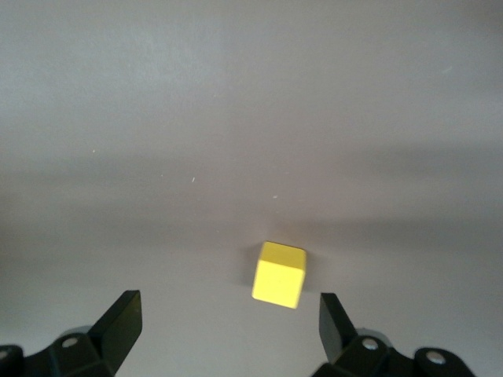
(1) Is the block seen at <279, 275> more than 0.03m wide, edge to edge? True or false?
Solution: true
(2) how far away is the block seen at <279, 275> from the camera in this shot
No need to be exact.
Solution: It's about 0.32m away.
